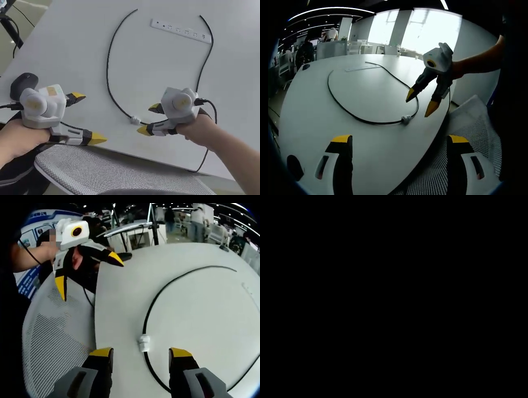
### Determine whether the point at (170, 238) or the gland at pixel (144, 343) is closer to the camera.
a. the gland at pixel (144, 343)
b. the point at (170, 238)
a

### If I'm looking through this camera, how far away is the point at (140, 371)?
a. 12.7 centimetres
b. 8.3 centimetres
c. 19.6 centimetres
a

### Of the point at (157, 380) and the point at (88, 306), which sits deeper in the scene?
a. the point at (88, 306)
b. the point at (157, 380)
a

